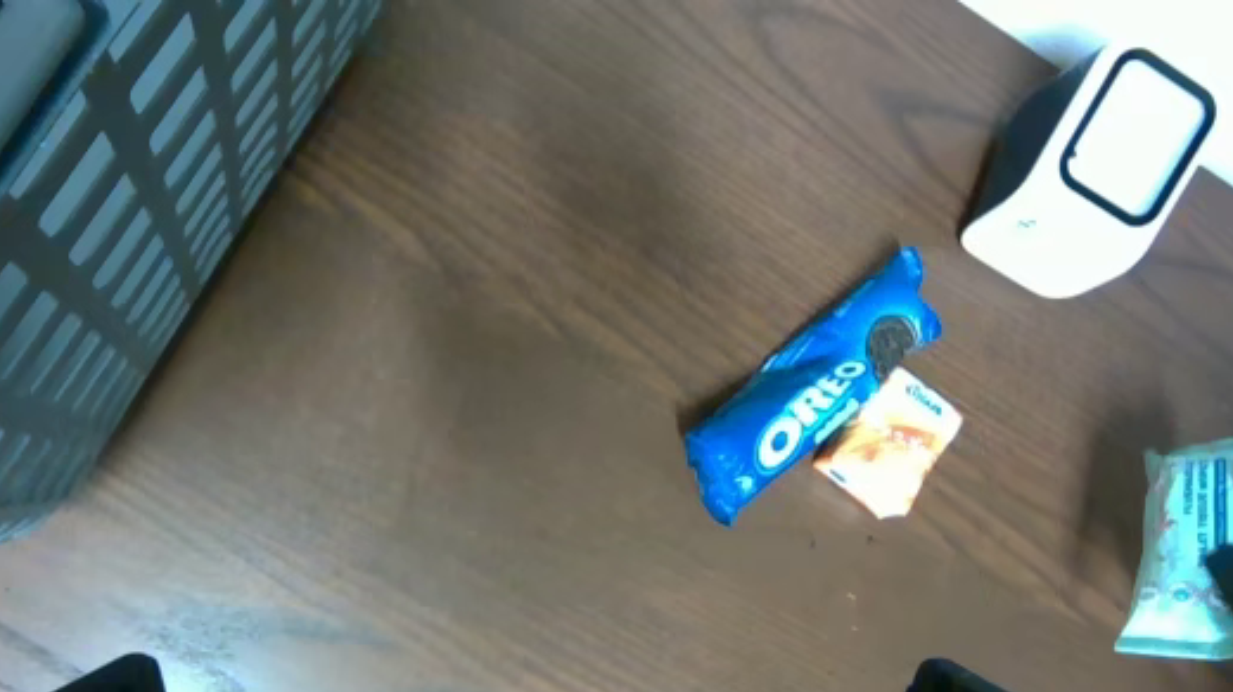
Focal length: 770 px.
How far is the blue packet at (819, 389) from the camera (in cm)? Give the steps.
Actual size ≈ 5.6 cm
Opposite edges: (782, 346), (848, 421)
Size in pixels = √((848 - 782)² + (421 - 346)²) = 100 px
Depth = focal length × actual size / size in pixels = 770 × 5.6 / 100 = 43.1 cm
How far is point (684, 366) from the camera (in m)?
0.434
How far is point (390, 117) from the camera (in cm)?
41.2
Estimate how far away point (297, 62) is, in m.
0.293
